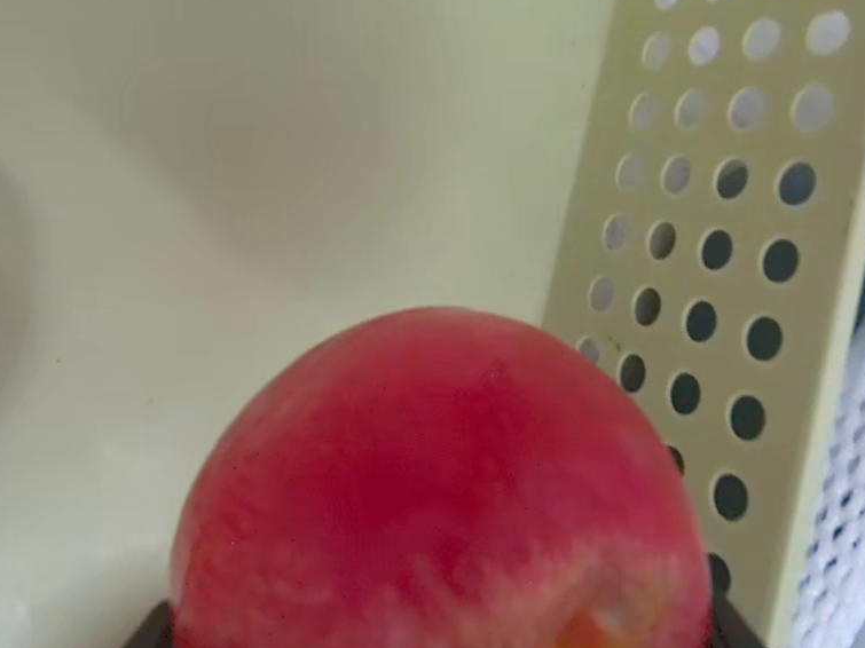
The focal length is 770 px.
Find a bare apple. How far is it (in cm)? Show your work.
Location: (440, 497)
Endpoints: (173, 619), (711, 601)
Size in pixels = sqrt((711 - 173)^2 + (619 - 601)^2) = 538 px
Real size ≈ 5.5 cm
Distance from the camera = focal length * real size / size in pixels = 770 * 5.5 / 538 = 7.9 cm
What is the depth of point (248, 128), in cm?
16.9
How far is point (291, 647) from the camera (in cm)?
6.9
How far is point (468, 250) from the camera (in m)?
0.195
